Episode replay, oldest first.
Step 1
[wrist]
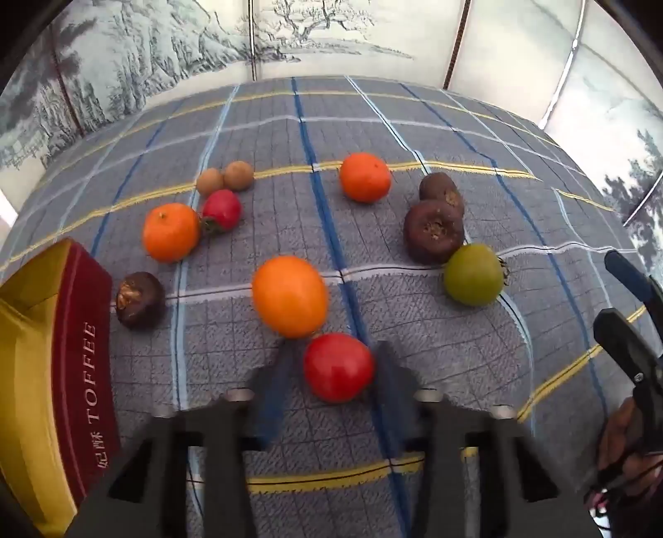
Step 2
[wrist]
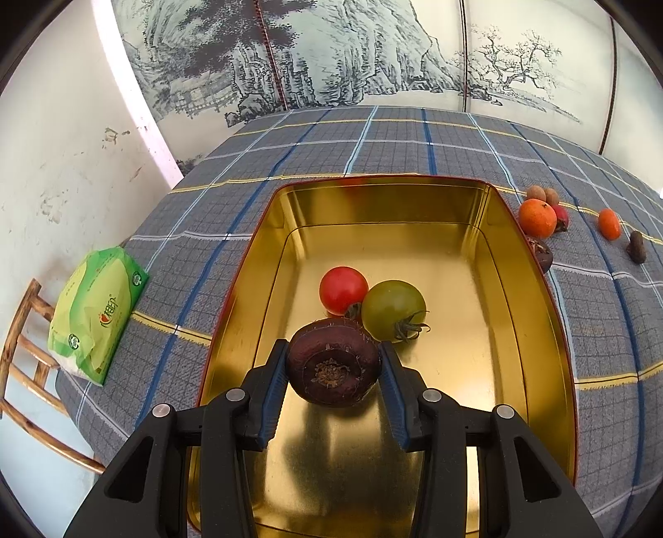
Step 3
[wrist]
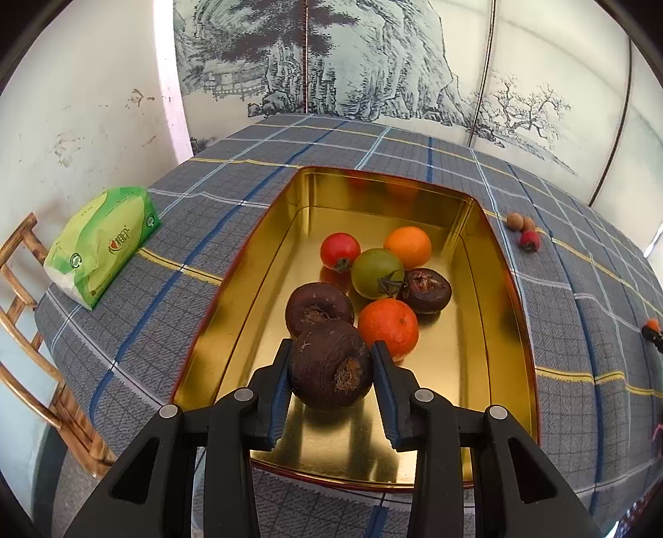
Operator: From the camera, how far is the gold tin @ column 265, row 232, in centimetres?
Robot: I'd estimate 18 centimeters.
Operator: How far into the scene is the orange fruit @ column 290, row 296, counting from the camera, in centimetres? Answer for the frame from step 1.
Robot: 11 centimeters or so.
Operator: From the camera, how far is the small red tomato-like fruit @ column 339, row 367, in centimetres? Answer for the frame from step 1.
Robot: About 10 centimeters.
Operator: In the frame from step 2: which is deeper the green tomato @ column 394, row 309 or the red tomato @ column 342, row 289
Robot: The red tomato, I'd say.
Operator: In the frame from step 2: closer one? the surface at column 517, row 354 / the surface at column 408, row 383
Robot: The surface at column 408, row 383 sits closer.
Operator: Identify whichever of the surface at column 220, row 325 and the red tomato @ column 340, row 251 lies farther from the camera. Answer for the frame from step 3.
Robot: The red tomato @ column 340, row 251, it's more distant.
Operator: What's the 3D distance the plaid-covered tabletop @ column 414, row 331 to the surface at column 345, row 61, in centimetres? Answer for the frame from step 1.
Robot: Straight line: 62 centimeters.
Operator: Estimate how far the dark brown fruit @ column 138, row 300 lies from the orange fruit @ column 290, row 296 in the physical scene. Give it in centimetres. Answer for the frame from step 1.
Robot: ~9 centimeters
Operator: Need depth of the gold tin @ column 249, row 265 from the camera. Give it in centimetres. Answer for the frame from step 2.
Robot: Roughly 15 centimeters.
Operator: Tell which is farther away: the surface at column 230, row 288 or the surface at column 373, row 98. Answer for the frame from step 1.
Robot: The surface at column 373, row 98.
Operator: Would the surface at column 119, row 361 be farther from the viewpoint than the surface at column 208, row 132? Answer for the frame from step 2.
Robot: No
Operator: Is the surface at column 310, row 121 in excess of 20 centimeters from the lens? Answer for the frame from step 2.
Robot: Yes
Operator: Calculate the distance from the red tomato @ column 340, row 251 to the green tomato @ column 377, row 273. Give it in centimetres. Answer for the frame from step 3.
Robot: The distance is about 4 centimeters.
